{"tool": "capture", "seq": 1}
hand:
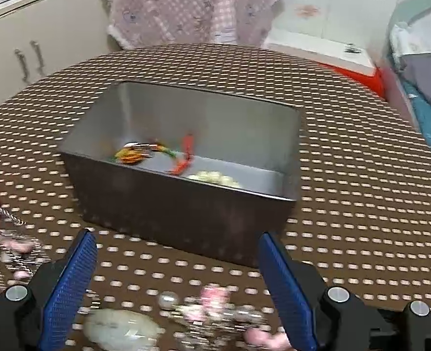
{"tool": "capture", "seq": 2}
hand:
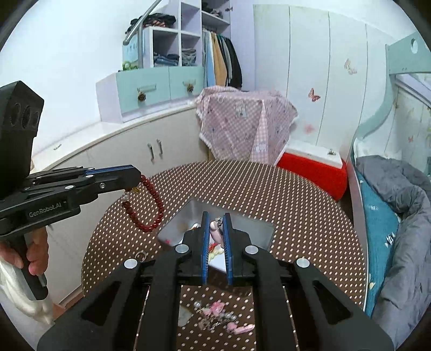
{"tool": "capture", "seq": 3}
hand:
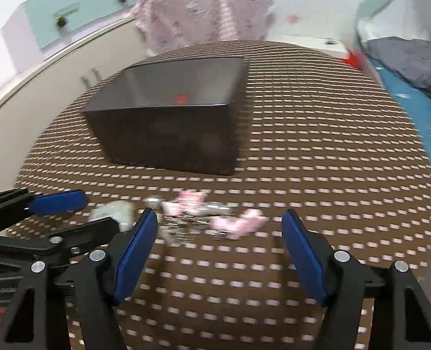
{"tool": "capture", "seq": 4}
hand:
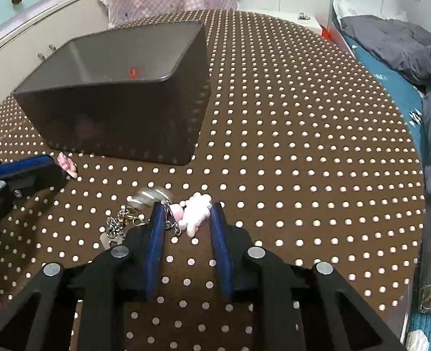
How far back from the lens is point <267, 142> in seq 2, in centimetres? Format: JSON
{"value_cm": 98.8}

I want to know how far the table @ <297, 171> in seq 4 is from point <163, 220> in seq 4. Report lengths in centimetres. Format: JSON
{"value_cm": 9.4}

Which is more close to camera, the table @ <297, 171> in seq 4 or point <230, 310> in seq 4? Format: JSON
{"value": "point <230, 310> in seq 4"}

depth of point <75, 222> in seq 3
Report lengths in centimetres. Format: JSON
{"value_cm": 17.5}

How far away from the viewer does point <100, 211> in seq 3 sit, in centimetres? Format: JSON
{"value_cm": 17.3}

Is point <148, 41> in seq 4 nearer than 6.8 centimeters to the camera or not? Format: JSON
{"value": false}

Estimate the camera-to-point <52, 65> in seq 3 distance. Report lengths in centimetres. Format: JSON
{"value_cm": 57.4}

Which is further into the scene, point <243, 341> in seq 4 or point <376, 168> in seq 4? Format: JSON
{"value": "point <376, 168> in seq 4"}

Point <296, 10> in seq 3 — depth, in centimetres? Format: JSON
{"value_cm": 118.4}

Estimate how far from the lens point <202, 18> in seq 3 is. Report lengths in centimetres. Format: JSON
{"value_cm": 85.4}

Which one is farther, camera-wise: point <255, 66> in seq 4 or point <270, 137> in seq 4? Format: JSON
{"value": "point <255, 66> in seq 4"}

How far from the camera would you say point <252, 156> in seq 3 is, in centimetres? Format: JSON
{"value_cm": 19.6}

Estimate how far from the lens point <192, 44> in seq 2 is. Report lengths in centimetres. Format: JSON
{"value_cm": 102.0}

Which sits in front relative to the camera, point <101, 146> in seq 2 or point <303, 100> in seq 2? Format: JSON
{"value": "point <101, 146> in seq 2"}

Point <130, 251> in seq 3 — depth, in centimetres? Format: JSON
{"value_cm": 8.2}

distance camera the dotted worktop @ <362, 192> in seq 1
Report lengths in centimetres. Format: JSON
{"value_cm": 24.5}

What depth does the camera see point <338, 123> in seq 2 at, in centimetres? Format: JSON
{"value_cm": 120.1}

